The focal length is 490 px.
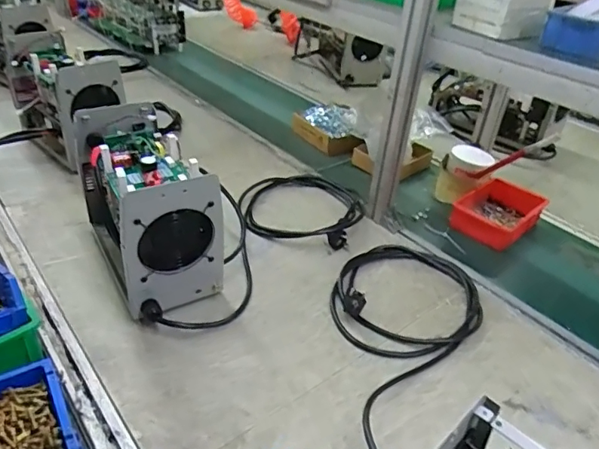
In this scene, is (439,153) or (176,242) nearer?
(176,242)

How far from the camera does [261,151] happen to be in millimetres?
1239

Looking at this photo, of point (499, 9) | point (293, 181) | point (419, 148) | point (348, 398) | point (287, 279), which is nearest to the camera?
point (348, 398)

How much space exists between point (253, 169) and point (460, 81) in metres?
0.74

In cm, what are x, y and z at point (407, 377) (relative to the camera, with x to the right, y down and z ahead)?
(15.5, 22.1, 71.2)

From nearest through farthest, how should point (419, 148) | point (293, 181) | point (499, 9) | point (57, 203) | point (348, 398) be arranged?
1. point (348, 398)
2. point (499, 9)
3. point (57, 203)
4. point (293, 181)
5. point (419, 148)

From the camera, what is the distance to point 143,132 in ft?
2.73

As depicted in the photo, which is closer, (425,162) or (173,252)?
(173,252)

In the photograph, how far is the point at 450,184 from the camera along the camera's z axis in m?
1.12

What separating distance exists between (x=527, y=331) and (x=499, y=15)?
1.645ft

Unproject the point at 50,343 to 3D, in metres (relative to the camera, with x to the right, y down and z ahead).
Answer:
(-0.361, 0.173, 0.713)

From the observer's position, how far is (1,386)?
1.851ft

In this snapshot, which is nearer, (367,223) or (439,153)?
(367,223)

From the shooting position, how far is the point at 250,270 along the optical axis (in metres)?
0.89

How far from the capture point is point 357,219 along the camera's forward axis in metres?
1.01

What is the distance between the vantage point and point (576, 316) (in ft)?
2.87

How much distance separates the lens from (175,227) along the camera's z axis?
0.70 m

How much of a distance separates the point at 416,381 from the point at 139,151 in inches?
22.18

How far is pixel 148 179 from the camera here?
72.4 centimetres

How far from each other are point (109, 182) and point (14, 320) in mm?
244

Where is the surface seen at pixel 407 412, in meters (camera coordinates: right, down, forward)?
(0.147, 0.257, 0.674)

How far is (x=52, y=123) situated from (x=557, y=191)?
123.4 centimetres

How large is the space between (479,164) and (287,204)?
1.441 ft
